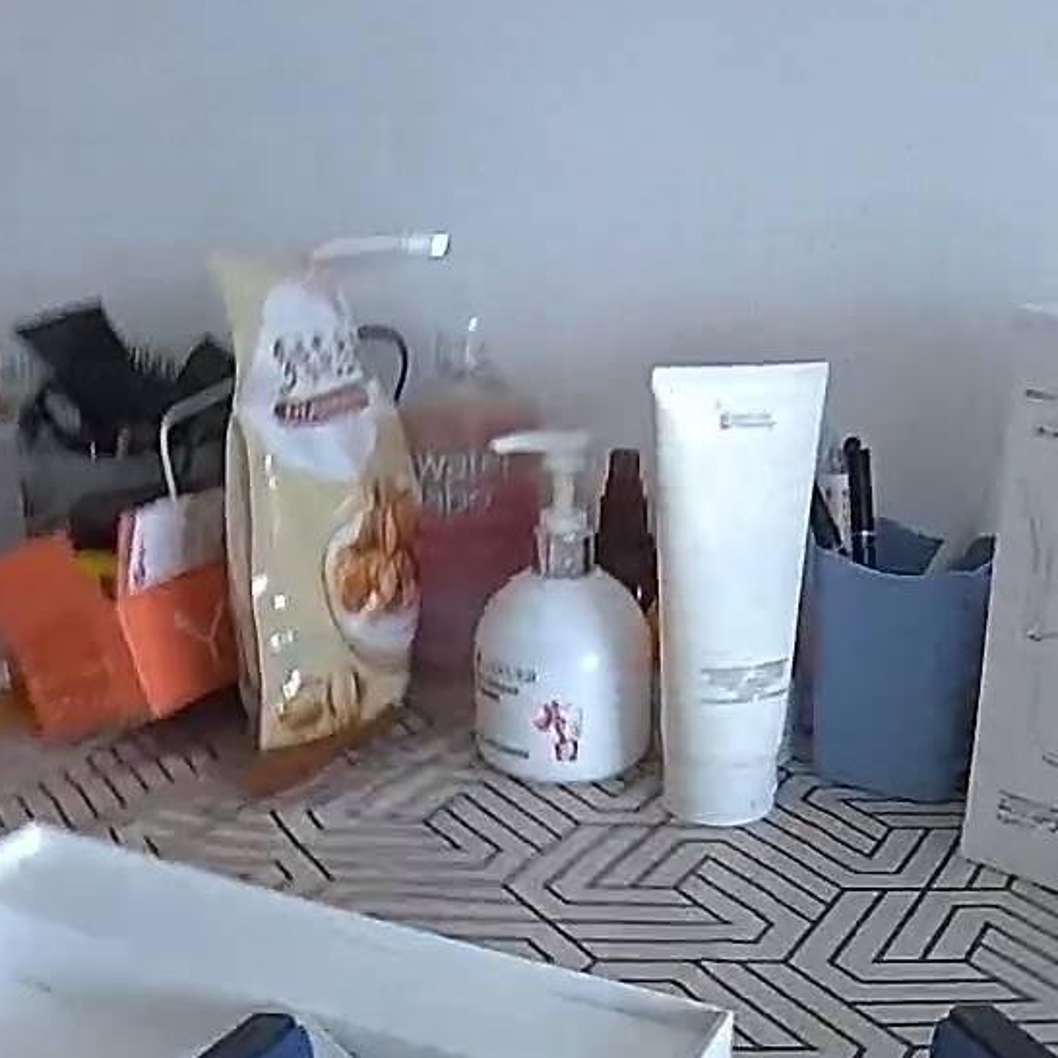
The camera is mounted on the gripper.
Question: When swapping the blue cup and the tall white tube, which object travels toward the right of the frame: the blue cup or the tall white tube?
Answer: the tall white tube

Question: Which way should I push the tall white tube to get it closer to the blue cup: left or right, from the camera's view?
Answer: right

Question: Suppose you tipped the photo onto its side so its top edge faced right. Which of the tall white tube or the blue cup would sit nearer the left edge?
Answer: the blue cup

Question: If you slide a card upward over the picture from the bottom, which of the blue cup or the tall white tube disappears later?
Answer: the tall white tube

